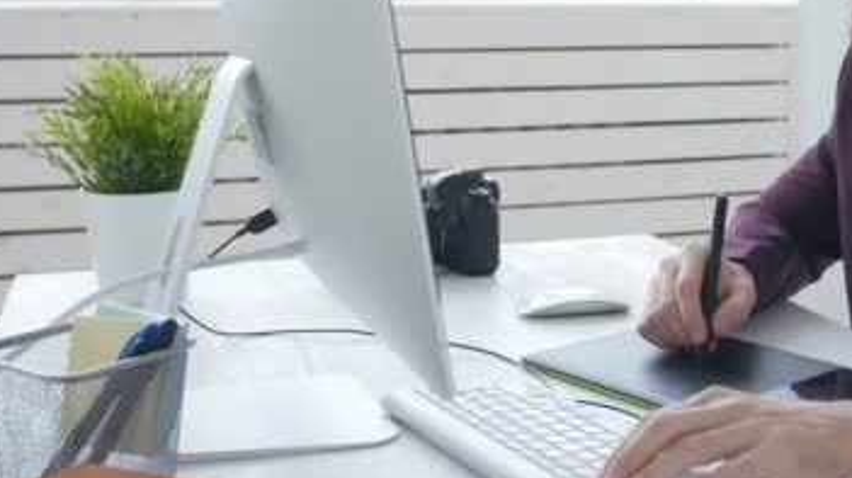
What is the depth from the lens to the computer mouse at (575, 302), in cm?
148.8
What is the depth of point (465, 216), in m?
1.645
